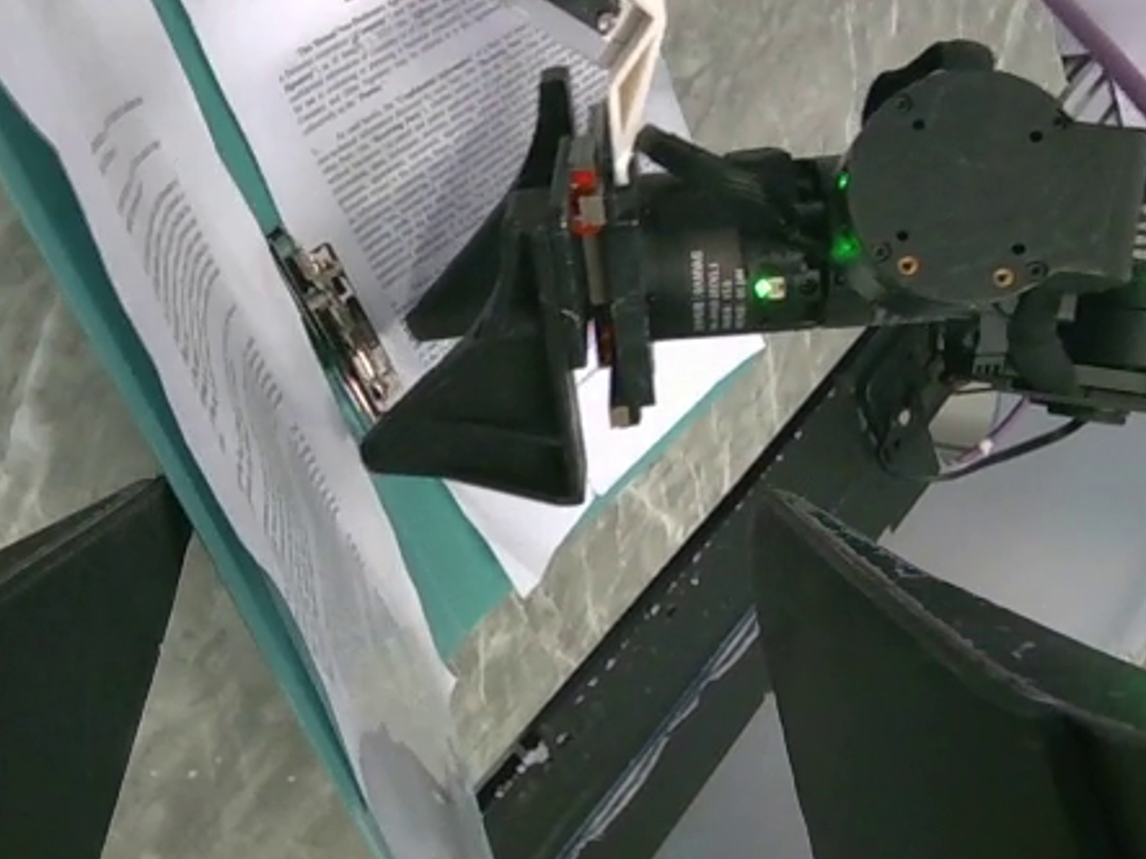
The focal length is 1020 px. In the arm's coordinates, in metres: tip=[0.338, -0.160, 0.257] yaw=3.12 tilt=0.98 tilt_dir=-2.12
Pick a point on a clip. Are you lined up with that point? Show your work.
Clip: pixel (335, 316)
Spot straight below the gripper: (55, 388)
Error right in the image ≈ 0.105 m
Error up in the image ≈ 0.024 m
Image right, in the arm's axes = (cos(yaw), sin(yaw)) = (cos(3.12), sin(3.12)) = (-1.000, 0.022)
Image up, in the arm's axes = (-sin(yaw), cos(yaw)) = (-0.022, -1.000)
Move = error right × image right + error up × image up = 0.105 × (-1.000, 0.022) + 0.024 × (-0.022, -1.000) = (-0.106, -0.022) m
New position = tip + move = (0.338, -0.160) + (-0.106, -0.022) = (0.232, -0.182) m
Distance to move = √((-0.106)² + (-0.022)²) = 0.108 m
Lined up (within 0.02 m)? 0.108 ≥ 0.02, so no
